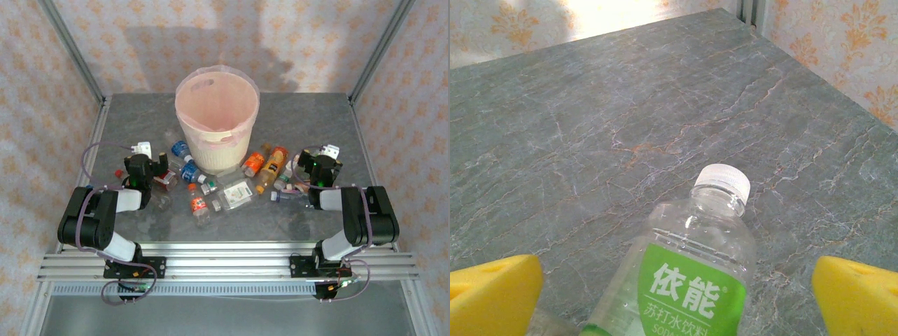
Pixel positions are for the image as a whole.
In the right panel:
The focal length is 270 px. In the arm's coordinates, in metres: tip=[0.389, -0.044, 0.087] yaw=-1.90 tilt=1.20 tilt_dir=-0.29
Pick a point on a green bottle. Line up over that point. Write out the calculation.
Green bottle: pixel (695, 274)
Spot straight below the gripper: (682, 283)
Offset right in the image ≈ 0.005 m
Offset up in the image ≈ 0.004 m
Image right, in the arm's axes = (cos(yaw), sin(yaw)) = (cos(-1.90), sin(-1.90)) = (-0.323, -0.946)
Image up, in the arm's axes = (-sin(yaw), cos(yaw)) = (0.946, -0.323)
Move = offset right × image right + offset up × image up = 0.005 × (-0.323, -0.946) + 0.004 × (0.946, -0.323) = (0.002, -0.006) m
Target = tip + move = (0.389, -0.044) + (0.002, -0.006) = (0.391, -0.050) m
Length of the move = √(0.002² + (-0.006)²) = 0.006 m
Lined up before the move (within 0.02 m)? 0.006 < 0.02, so yes
